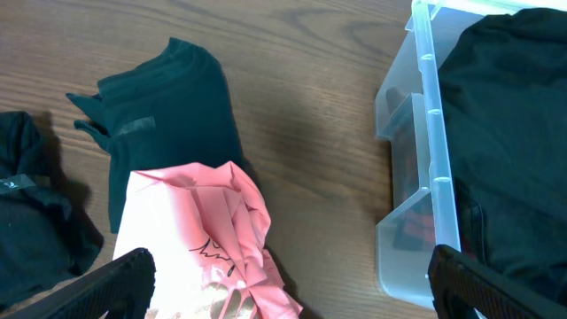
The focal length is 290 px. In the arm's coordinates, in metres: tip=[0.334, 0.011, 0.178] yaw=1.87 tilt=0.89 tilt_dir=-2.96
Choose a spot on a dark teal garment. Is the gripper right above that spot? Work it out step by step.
Dark teal garment: pixel (158, 111)
Spot straight below the gripper: (256, 278)
Offset right in the image ≈ -0.105 m
Offset up in the image ≈ 0.152 m
Image right, in the arm's axes = (cos(yaw), sin(yaw)) = (cos(1.87), sin(1.87)) = (-0.295, 0.956)
Image up, in the arm's axes = (-sin(yaw), cos(yaw)) = (-0.956, -0.295)
Move = offset right × image right + offset up × image up = -0.105 × (-0.295, 0.956) + 0.152 × (-0.956, -0.295) = (-0.114, -0.145) m
Goal = tip + move = (0.334, 0.011) + (-0.114, -0.145) = (0.220, -0.134) m
Length of the move = √((-0.114)² + (-0.145)²) = 0.184 m
Lined up (within 0.02 m)? 0.184 ≥ 0.02, so no
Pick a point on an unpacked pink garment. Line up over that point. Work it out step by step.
Unpacked pink garment: pixel (196, 217)
Spot straight below the gripper: (256, 278)
Offset right in the image ≈ -0.048 m
Offset up in the image ≈ 0.041 m
Image right, in the arm's axes = (cos(yaw), sin(yaw)) = (cos(1.87), sin(1.87)) = (-0.295, 0.956)
Image up, in the arm's axes = (-sin(yaw), cos(yaw)) = (-0.956, -0.295)
Move = offset right × image right + offset up × image up = -0.048 × (-0.295, 0.956) + 0.041 × (-0.956, -0.295) = (-0.025, -0.058) m
Goal = tip + move = (0.334, 0.011) + (-0.025, -0.058) = (0.309, -0.047) m
Length of the move = √((-0.025)² + (-0.058)²) = 0.063 m
Lined up to begin with (within 0.02 m)? 0.063 ≥ 0.02, so no
